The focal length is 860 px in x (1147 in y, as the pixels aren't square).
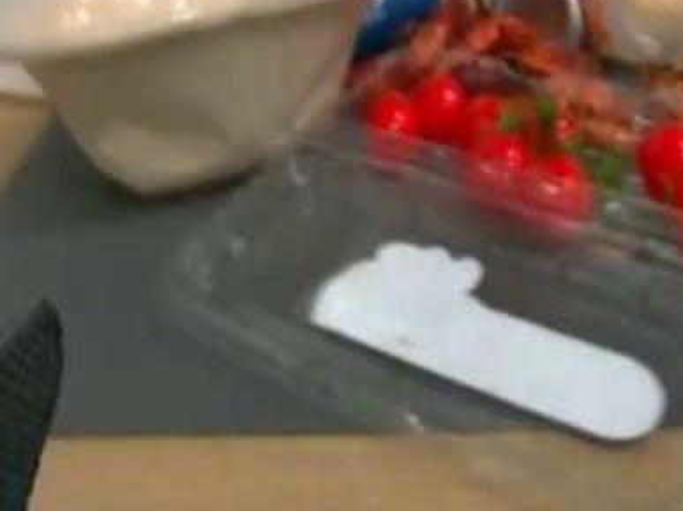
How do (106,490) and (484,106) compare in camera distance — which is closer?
(106,490)

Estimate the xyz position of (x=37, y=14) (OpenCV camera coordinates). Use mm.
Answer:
(-143, -86, 407)

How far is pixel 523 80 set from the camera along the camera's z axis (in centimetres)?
41.6

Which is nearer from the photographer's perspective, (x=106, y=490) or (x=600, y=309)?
(x=106, y=490)

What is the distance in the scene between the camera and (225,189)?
1.314 ft

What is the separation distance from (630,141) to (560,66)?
6.2 cm

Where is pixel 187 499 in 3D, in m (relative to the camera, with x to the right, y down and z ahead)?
(-0.043, 0.053, 0.248)

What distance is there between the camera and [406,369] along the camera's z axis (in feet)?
0.947

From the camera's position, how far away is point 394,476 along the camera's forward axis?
253 millimetres

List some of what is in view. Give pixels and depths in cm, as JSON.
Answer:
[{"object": "plastic tray", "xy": [480, 321], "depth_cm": 30.3}]

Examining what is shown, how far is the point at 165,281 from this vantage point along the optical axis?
313mm

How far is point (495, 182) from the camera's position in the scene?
351 millimetres

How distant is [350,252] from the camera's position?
337 mm

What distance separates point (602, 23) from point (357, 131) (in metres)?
0.196

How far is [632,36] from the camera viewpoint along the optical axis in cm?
49.6

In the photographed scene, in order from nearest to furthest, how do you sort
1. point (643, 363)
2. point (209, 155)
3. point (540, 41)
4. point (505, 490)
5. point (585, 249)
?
point (505, 490)
point (643, 363)
point (585, 249)
point (209, 155)
point (540, 41)

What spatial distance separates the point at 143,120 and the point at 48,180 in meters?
0.075

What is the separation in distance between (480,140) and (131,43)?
0.153m
